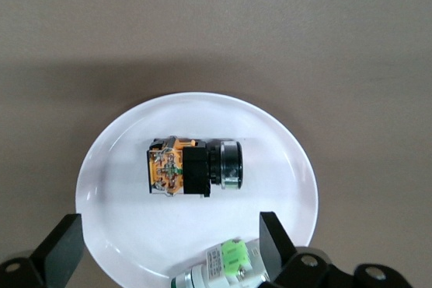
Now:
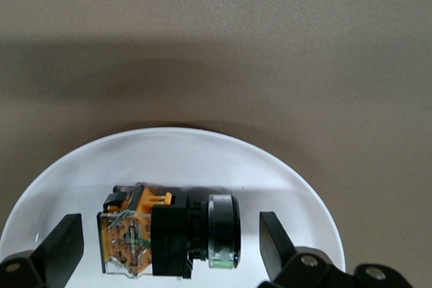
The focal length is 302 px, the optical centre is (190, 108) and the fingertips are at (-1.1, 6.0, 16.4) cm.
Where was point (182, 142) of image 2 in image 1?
[201, 105]
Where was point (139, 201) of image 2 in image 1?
[174, 144]
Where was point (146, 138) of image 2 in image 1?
[175, 103]
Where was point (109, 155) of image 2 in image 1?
[150, 116]
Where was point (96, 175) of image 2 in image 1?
[142, 130]
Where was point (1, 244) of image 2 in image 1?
[80, 177]
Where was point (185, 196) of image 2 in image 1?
[204, 143]
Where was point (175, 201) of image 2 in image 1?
[198, 144]
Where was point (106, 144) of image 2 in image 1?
[147, 107]
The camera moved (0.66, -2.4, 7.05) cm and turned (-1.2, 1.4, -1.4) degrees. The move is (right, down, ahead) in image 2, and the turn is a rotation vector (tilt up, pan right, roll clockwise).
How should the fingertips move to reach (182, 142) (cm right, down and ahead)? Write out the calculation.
Same point in image 1: (201, 105)
Lens distortion: small
With the camera's turn undone = (201, 105) rotated by (1.2, -1.4, 1.4) degrees = (194, 99)
Disparity in y = 99 - 142 = -43 px
Pixels from centre = 99 - 108 = -9 px
Depth = (focal length · move down - pixels from centre · move ahead) / disparity = (302 · (-2.4) - (-9) · 7.05) / (-43) = (-724.8 - (-63.45)) / (-43) = -661.35 / (-43) = 15.4 cm
Right of the camera = (x - centre x) · depth / focal length = (182 - 190) · 15.4 / 302 = -0.4 cm
Down from the camera = (y - centre y) · depth / focal length = (142 - 108) · 15.4 / 302 = 1.7 cm
From the fingertips = (right, down, depth) - fingertips = (-0.4, 1.7, 15.4) - (-1.1, 6.0, 16.4) = (0.7, -4.3, -1.0) cm
Between the fingers? no
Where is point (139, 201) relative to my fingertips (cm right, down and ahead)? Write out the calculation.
Same point in image 1: (174, 144)
Lens distortion: small
With the camera's turn undone = (174, 144) rotated by (1.2, -1.4, 1.4) degrees = (166, 137)
Disparity in y = 137 - 201 = -64 px
Pixels from centre = 137 - 108 = 29 px
Depth = (focal length · move down - pixels from centre · move ahead) / disparity = (302 · (-2.4) - 29 · 7.05) / (-64) = (-724.8 - 204.45) / (-64) = -929.25 / (-64) = 14.5 cm
Right of the camera = (x - centre x) · depth / focal length = (139 - 190) · 14.5 / 302 = -2.4 cm
Down from the camera = (y - centre y) · depth / focal length = (201 - 108) · 14.5 / 302 = 4.5 cm
From the fingertips = (right, down, depth) - fingertips = (-2.4, 4.5, 14.5) - (-1.1, 6.0, 16.4) = (-1.3, -1.5, -1.9) cm
Between the fingers? maybe
